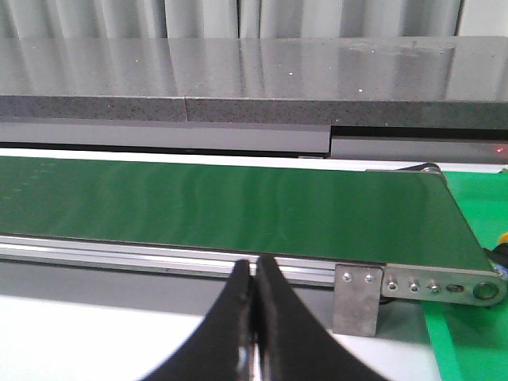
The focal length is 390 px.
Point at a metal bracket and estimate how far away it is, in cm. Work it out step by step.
Position in the image: (357, 281)
Edge pixels: (334, 297), (379, 302)
Apparent size = √((379 − 334)² + (302 − 297)²) = 45 px
Physical size ≈ 3.3 cm
Depth = focal length × physical size ÷ apparent size = 390 × 3.3 ÷ 45 = 28.6 cm
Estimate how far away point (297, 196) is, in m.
0.38
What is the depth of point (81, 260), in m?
0.34
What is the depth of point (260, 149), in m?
0.64
